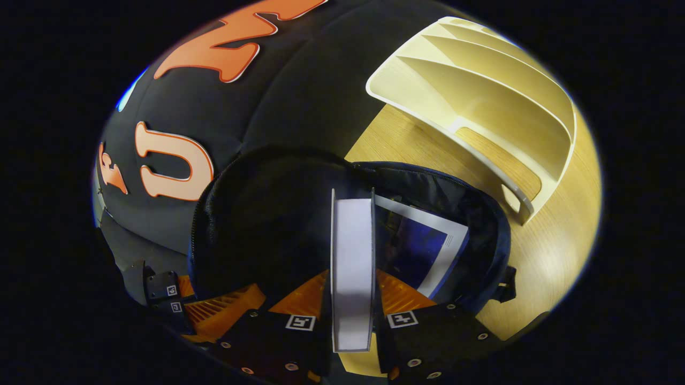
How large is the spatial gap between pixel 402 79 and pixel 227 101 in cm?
33.6

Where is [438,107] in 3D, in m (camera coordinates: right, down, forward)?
(0.154, -0.165, 0.209)

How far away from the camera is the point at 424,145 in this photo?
0.312 meters

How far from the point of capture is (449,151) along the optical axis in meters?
0.253

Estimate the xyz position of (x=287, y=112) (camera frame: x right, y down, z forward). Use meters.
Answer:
(-0.128, -0.220, 0.332)

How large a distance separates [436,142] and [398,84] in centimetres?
16.4

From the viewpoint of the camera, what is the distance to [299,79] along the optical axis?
0.275m

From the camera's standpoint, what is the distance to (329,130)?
432mm

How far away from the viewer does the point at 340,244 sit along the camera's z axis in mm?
126

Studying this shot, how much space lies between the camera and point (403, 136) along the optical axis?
0.365 metres

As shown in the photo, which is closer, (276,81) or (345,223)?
(345,223)

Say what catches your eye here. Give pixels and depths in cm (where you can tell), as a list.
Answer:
- white book [351, 240]: 12.7 cm
- cream bookshelf [481, 80]

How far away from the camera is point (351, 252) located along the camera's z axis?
123 mm

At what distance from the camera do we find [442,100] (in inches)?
7.88

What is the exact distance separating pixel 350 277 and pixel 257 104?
15.30 inches

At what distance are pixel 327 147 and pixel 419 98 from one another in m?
0.326

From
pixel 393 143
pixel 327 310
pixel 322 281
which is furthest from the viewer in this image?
pixel 393 143

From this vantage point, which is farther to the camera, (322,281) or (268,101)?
(268,101)
